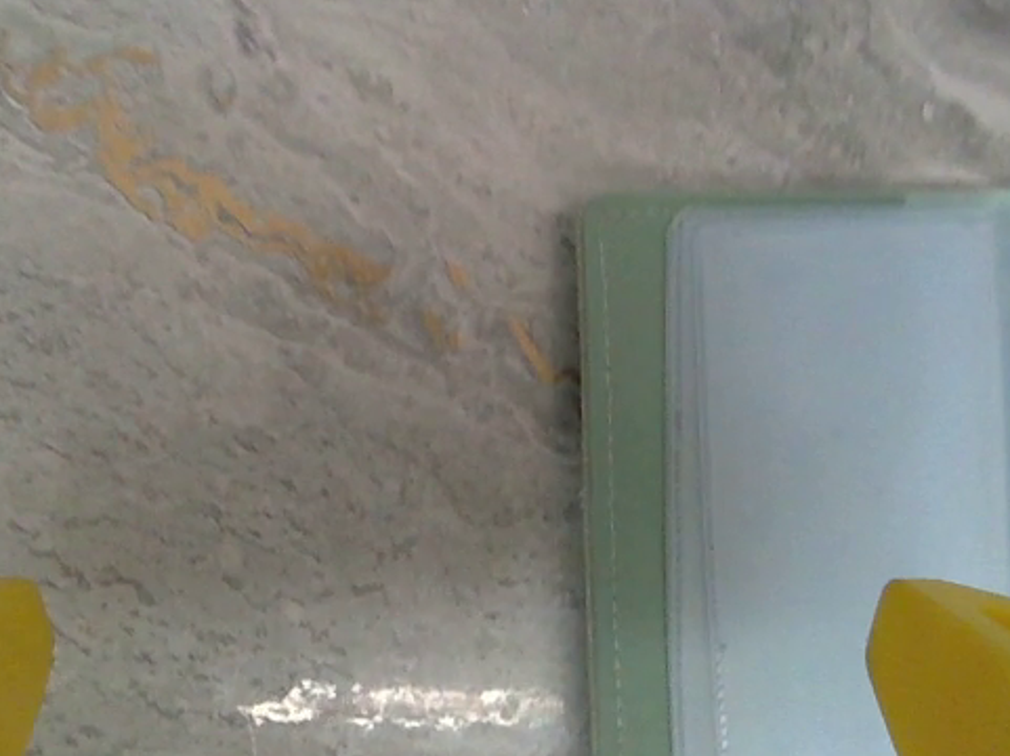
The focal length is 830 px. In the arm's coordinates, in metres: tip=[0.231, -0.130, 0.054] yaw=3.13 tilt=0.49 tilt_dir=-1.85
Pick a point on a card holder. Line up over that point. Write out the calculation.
Card holder: at (887, 383)
Where the gripper would land: (422, 539)
Error right in the image ≈ 0.081 m
Error up in the image ≈ 0.025 m
Image right, in the arm's axes = (cos(yaw), sin(yaw)) = (cos(3.13), sin(3.13)) = (-1.000, 0.012)
Image up, in the arm's axes = (-sin(yaw), cos(yaw)) = (-0.012, -1.000)
Move = error right * image right + error up * image up = 0.081 * (-1.000, 0.012) + 0.025 * (-0.012, -1.000) = (-0.081, -0.024) m
Target = tip + move = (0.231, -0.130) + (-0.081, -0.024) = (0.150, -0.154) m
Length of the move = sqrt((-0.081)^2 + (-0.024)^2) = 0.084 m
Lined up before the move (within 0.02 m)? 0.084 >= 0.02, so no
